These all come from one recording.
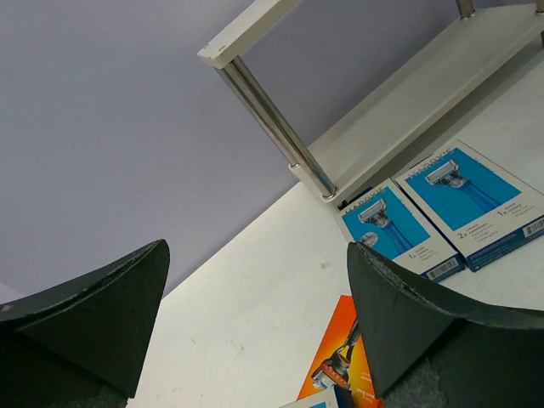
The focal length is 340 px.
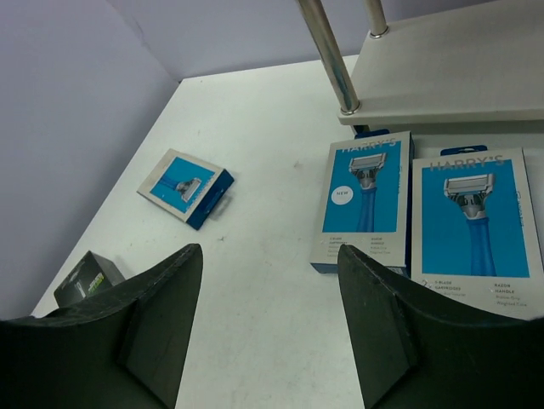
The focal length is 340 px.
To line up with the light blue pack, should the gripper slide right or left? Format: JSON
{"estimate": "right"}
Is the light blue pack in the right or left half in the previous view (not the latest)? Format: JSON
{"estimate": "right"}
